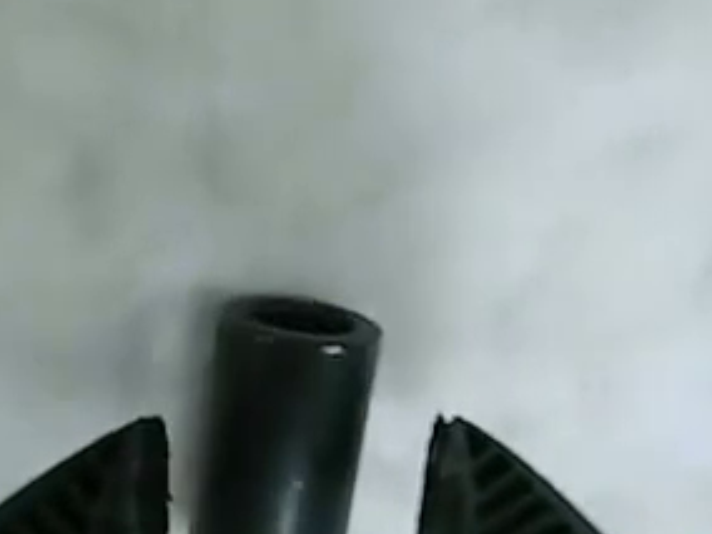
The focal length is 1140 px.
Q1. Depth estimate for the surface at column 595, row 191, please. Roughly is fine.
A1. Maybe 14 cm.

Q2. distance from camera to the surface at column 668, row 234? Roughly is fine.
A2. The camera is 14 cm from the surface at column 668, row 234.

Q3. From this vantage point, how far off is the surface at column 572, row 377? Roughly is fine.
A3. It's 14 cm away.

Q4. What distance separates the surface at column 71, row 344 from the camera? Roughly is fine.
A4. About 13 cm from the camera.

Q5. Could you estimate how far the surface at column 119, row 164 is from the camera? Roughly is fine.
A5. Estimated at 13 cm.

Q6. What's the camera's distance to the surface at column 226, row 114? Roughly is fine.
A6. That's 13 cm.

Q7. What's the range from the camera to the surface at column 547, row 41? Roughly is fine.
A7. Depth: 13 cm.

